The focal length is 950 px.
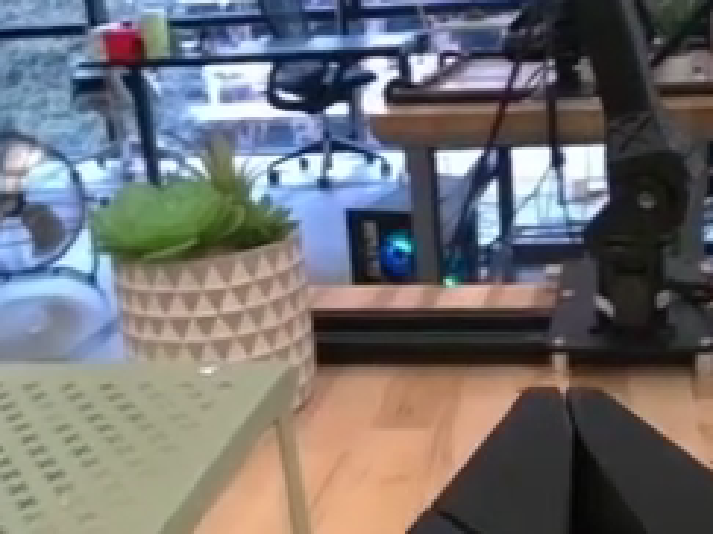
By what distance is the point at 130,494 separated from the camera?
300mm

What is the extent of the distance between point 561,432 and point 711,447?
53.7 centimetres

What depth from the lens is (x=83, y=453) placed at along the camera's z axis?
0.334 m

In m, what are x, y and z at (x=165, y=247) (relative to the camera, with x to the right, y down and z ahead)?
(-0.123, -0.012, 0.648)

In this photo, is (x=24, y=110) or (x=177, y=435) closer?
(x=177, y=435)

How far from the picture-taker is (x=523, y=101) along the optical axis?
6.576 feet

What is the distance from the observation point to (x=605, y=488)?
0.263 ft

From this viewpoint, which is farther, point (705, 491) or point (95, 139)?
point (95, 139)

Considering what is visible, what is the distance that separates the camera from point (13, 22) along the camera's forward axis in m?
5.077

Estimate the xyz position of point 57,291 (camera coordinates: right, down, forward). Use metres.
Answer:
(-1.134, 0.098, 3.841)

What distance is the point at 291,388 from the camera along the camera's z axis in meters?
0.386

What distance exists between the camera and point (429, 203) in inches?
80.47

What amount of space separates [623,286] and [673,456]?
25.35 inches

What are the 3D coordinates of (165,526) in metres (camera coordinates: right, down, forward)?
(-0.054, 0.075, 0.282)

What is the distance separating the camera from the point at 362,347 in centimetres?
77.6

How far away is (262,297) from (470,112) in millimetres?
1387

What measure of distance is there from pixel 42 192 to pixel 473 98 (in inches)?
94.08

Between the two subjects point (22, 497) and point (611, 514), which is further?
point (22, 497)

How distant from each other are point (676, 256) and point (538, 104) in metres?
1.304

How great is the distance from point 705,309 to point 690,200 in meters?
0.100

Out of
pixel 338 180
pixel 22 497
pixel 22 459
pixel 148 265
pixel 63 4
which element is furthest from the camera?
pixel 63 4

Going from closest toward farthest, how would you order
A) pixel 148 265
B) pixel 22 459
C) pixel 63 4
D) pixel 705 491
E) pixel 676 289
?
1. pixel 705 491
2. pixel 22 459
3. pixel 148 265
4. pixel 676 289
5. pixel 63 4

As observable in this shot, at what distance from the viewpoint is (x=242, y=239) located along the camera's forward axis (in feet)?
2.210
